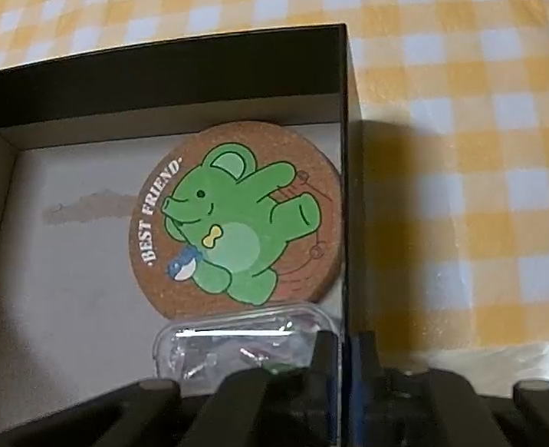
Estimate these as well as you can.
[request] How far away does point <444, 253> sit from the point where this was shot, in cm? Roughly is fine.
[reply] Around 24cm.
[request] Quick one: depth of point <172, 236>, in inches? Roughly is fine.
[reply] About 10in from the camera.
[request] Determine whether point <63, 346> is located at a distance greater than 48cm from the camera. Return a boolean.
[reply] False
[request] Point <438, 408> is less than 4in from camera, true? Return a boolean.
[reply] True
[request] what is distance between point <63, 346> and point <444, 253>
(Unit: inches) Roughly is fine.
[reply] That's roughly 7in.
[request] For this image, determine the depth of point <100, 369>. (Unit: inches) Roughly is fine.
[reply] I'd say 9in.
